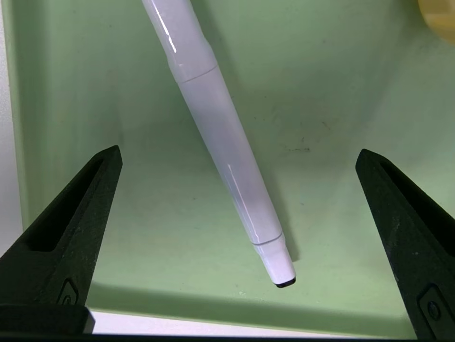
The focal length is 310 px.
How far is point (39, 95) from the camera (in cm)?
11.4
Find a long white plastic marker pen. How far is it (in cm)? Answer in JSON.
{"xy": [193, 63], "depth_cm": 9.9}
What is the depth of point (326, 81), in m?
0.12
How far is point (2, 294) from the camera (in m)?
0.06
